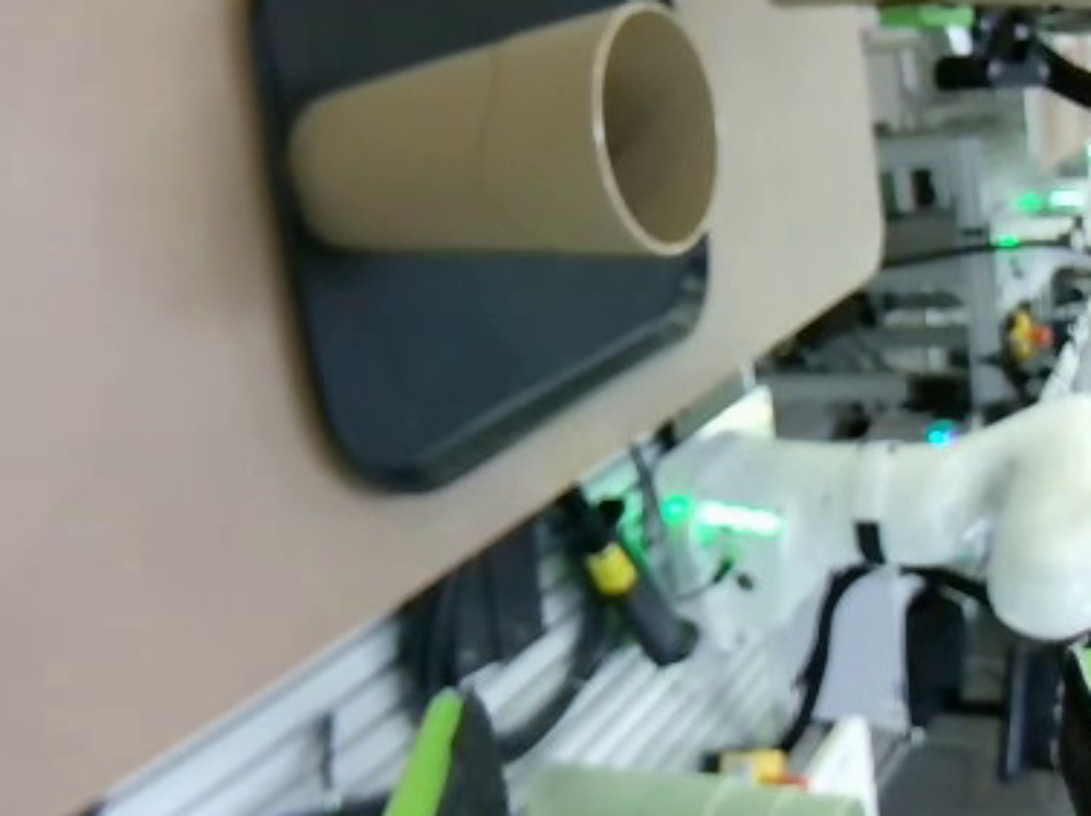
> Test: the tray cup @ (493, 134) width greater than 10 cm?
No
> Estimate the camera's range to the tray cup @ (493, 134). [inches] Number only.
13.3
